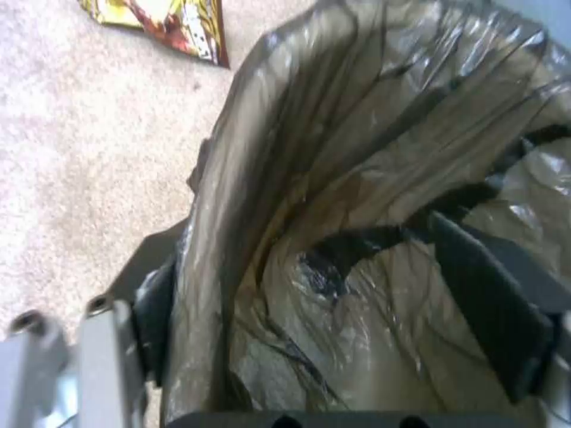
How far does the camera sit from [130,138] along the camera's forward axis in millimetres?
333

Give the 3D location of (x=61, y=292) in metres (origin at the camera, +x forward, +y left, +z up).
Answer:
(0.274, 0.212, -0.054)

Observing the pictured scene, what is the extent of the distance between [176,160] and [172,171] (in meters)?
0.011

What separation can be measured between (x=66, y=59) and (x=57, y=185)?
120 mm

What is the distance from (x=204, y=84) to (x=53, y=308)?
251 millimetres

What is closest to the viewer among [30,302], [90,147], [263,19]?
[30,302]

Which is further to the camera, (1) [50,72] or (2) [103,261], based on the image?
(1) [50,72]

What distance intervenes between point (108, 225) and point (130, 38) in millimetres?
188

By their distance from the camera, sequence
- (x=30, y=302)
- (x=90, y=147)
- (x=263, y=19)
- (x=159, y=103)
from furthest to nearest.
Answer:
(x=263, y=19), (x=159, y=103), (x=90, y=147), (x=30, y=302)

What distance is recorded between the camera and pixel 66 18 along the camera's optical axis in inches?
13.63

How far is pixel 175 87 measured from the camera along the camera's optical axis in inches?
14.50

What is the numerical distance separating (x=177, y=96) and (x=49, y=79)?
135mm

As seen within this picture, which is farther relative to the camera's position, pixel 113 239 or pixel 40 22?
pixel 40 22

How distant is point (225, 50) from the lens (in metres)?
0.386

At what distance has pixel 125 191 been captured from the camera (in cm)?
31.6

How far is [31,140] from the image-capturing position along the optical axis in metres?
0.300

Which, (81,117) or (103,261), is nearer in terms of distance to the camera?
(103,261)

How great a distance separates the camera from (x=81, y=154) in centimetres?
31.2

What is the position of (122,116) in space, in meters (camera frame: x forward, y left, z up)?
(0.337, 0.189, 0.088)

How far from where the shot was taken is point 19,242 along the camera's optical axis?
0.899ft

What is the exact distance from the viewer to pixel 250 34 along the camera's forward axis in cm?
42.9

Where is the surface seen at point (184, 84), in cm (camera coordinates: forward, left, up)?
(37.4, 12.9, 12.7)

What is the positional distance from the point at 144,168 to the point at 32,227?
11.1cm
